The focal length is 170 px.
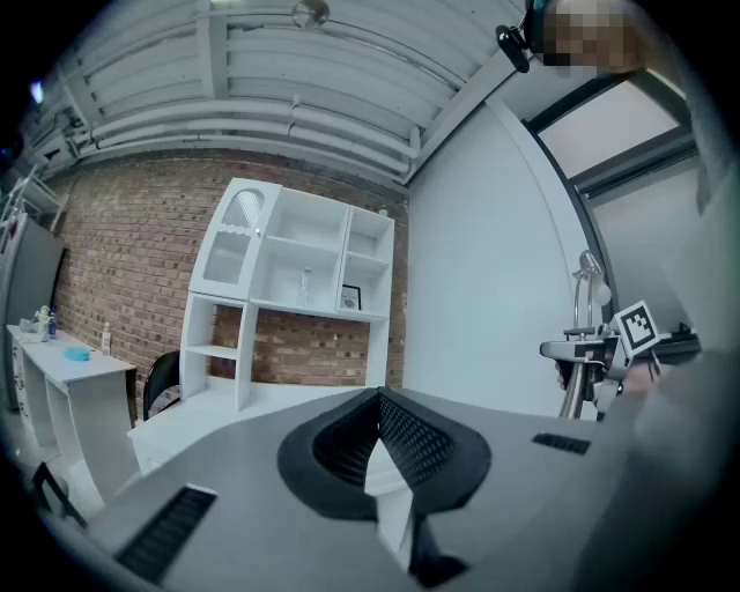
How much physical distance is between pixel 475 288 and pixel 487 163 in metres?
0.763

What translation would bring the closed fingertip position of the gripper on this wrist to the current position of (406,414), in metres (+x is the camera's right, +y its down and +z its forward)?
(0.009, 0.004, -0.034)

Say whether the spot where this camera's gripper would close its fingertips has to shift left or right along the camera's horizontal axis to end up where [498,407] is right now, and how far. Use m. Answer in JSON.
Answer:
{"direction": "right", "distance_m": 0.532}

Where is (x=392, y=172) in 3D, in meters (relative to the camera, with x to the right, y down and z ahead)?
(0.175, -1.111, 1.345)

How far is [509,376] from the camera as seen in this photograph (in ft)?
1.901

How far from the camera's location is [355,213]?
988mm

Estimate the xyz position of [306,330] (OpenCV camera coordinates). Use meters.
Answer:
(-0.410, 0.200, 1.039)

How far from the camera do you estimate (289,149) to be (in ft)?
3.730

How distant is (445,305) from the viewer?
3.271 ft

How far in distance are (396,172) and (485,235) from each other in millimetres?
1038

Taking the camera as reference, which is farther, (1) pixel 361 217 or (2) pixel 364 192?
(2) pixel 364 192

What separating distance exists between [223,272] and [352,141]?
1291 millimetres

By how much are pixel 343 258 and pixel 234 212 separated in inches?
24.64

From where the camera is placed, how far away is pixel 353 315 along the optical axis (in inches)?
33.95

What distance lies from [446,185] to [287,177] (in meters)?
1.230

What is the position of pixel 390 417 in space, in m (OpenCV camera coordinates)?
(0.010, 0.069, 0.089)

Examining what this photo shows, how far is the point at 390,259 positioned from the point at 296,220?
0.679 m

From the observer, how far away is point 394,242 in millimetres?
1415

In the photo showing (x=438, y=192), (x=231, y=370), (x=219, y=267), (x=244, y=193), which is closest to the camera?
(x=219, y=267)

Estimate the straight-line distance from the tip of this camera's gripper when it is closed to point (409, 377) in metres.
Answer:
1.207

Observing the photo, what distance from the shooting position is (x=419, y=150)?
1.103m

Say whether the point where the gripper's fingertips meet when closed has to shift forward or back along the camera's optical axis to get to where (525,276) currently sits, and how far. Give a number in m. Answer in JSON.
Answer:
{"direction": "forward", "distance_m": 0.475}

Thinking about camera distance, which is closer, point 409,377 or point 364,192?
point 409,377

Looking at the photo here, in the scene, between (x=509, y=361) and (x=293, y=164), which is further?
(x=293, y=164)

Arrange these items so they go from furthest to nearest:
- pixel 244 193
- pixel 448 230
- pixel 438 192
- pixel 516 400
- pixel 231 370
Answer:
pixel 438 192, pixel 448 230, pixel 231 370, pixel 244 193, pixel 516 400

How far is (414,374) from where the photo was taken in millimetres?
1139

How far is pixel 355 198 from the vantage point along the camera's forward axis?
1.343 m
